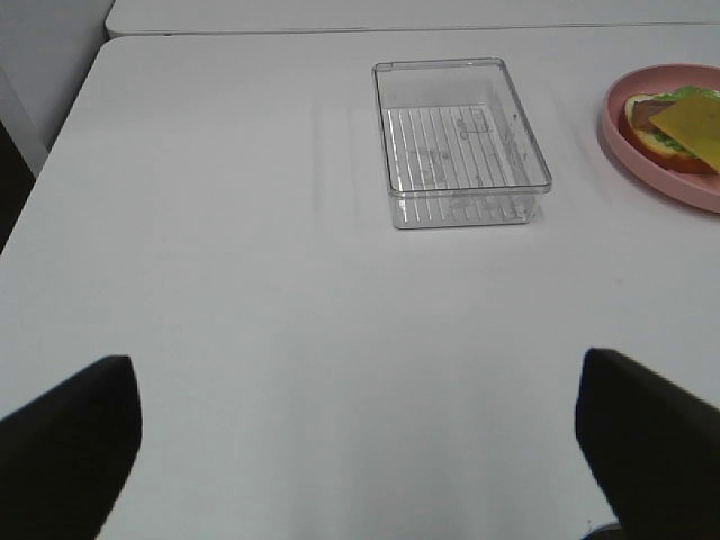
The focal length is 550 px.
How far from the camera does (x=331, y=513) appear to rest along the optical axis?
0.331 metres

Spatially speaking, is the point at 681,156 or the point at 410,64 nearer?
the point at 681,156

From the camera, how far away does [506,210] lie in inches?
18.67

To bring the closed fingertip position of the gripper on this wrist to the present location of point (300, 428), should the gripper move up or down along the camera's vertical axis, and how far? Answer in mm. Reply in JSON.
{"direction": "down", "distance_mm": 88}

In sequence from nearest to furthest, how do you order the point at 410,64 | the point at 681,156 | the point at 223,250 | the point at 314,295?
the point at 314,295 < the point at 223,250 < the point at 681,156 < the point at 410,64

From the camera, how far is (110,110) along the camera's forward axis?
589mm

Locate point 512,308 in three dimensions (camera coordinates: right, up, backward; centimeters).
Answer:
(11.9, -4.9, -42.9)

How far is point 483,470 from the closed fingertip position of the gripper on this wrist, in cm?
26.4

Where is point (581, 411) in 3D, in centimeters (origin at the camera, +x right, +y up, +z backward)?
(4.8, -3.6, -12.0)

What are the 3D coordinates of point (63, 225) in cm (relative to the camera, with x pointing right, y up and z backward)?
(-25.4, 1.7, -48.3)

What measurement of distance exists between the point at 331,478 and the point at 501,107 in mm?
385

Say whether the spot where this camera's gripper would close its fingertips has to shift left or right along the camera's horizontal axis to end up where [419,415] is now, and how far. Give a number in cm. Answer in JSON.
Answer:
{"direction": "right", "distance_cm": 4.1}

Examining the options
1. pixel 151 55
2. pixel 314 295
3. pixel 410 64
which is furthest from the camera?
pixel 151 55

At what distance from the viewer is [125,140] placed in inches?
21.96

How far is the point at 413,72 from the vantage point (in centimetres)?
56.7

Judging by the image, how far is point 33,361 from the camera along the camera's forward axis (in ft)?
1.304

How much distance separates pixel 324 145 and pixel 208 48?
22.9 centimetres

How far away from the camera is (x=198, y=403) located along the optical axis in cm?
37.7

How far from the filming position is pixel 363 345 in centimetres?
40.6

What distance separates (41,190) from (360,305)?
1.041 ft

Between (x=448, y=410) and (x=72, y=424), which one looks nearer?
(x=72, y=424)

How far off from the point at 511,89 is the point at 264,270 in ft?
0.942

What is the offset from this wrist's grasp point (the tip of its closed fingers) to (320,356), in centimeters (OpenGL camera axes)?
(-2.7, -4.8, -28.0)

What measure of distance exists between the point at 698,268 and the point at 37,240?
1.793ft

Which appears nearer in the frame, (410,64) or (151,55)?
(410,64)

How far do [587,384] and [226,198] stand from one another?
429 mm

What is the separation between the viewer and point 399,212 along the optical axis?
47.4cm
